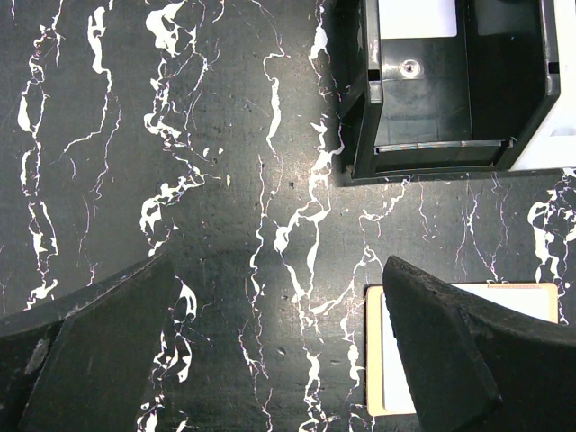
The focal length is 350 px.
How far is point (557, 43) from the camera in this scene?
21.2 centimetres

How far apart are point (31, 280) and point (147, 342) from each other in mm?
218

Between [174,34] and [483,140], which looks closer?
[483,140]

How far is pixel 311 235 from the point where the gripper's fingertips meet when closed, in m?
0.138

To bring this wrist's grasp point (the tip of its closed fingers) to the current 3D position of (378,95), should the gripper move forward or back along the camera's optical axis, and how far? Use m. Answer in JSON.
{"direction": "forward", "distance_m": 0.059}

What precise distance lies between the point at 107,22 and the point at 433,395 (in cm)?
32.8

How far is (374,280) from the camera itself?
0.943 ft

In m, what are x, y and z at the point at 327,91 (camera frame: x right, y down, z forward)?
(0.037, -0.103, 0.285)

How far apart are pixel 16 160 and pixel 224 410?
259 mm

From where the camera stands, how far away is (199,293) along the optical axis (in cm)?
28.2

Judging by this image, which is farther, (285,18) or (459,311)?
(285,18)

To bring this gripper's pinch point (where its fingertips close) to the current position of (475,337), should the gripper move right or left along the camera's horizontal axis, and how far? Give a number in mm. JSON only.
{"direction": "right", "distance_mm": 45}

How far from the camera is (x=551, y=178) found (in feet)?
0.961

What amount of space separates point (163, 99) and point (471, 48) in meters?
0.249

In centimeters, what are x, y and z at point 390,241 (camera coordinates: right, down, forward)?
(8.8, 1.9, 28.8)

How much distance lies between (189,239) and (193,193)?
3.7 cm

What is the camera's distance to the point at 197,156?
28.1 centimetres

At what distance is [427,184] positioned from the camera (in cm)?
28.9

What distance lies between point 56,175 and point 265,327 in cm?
20.6

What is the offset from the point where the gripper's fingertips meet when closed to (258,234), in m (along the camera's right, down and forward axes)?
(-0.017, -0.006, 0.134)

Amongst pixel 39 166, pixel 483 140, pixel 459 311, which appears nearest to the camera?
pixel 459 311

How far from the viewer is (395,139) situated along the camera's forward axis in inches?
11.24

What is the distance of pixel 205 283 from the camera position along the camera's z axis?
0.282 m

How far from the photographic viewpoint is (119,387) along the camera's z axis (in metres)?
0.101

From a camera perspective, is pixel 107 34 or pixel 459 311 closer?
pixel 459 311

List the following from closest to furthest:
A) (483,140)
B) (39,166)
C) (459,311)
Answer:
(459,311)
(483,140)
(39,166)

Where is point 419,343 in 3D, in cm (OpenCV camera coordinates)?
(4.3, 3.9, 11.0)
